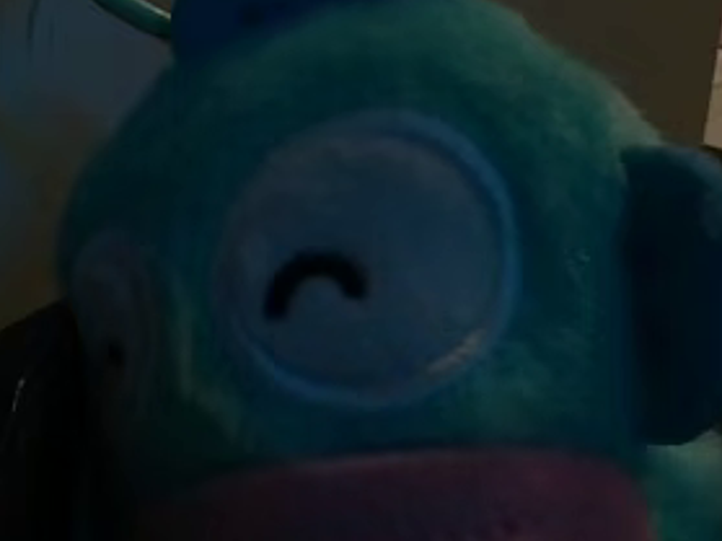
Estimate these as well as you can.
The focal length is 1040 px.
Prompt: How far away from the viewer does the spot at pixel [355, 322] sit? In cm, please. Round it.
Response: 8 centimetres.

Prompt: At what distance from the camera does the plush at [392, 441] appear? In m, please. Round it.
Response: 0.07 metres.

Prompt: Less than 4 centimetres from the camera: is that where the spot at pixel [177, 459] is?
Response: No.

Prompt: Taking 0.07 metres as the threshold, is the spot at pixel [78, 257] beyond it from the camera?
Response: Yes.

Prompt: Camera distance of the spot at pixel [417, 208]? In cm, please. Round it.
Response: 8 centimetres.

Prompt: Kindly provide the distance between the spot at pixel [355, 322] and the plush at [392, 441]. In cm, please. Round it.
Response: 1 centimetre.

